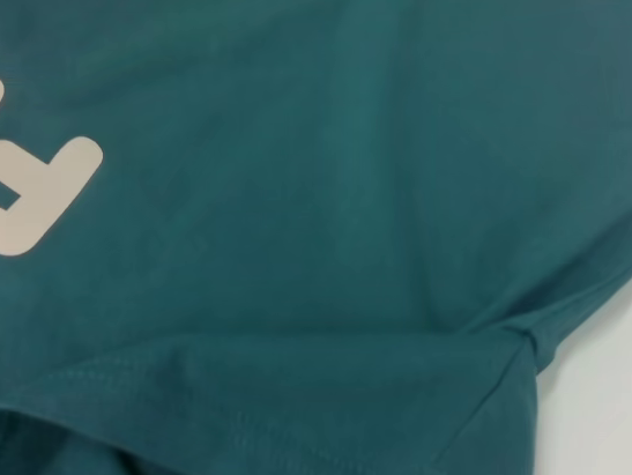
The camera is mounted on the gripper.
the surface at (438, 433) range from camera: 214 mm
camera-to-surface at (565, 455) distance: 241 mm
the surface at (239, 110) z-depth: 248 mm
